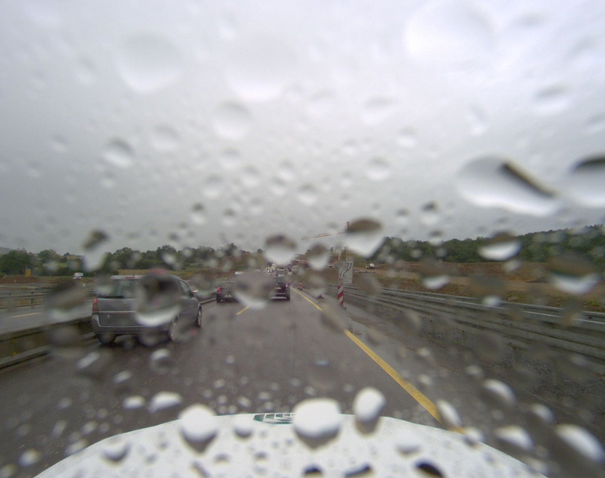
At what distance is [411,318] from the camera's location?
1440 centimetres

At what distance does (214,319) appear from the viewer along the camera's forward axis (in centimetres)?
1293

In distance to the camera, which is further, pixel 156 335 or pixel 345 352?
pixel 345 352

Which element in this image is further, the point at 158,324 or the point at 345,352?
the point at 345,352

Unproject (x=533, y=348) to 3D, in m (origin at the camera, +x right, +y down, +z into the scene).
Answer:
(3.54, 1.68, 5.75)

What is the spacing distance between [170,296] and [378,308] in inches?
473

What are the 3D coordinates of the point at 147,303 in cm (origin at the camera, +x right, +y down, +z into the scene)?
(-322, 131, 723)

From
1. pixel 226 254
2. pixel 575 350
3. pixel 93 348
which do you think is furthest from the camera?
pixel 226 254

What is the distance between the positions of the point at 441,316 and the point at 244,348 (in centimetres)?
525

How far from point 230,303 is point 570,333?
18448mm

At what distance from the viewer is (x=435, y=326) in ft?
38.4

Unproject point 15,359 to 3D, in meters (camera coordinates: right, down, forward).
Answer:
(-5.14, 2.11, 6.00)

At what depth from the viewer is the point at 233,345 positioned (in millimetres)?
7772

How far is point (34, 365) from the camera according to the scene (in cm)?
617

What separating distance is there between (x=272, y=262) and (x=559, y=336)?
1976 cm

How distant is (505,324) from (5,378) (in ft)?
28.5

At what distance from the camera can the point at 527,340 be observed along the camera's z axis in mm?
6049

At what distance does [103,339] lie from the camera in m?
7.06

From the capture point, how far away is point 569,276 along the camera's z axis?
4002 centimetres

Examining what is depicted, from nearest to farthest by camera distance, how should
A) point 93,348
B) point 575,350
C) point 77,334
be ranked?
point 575,350
point 93,348
point 77,334

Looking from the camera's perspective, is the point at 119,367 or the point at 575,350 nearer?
the point at 575,350

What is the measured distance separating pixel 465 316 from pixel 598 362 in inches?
140

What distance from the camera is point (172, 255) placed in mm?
7490
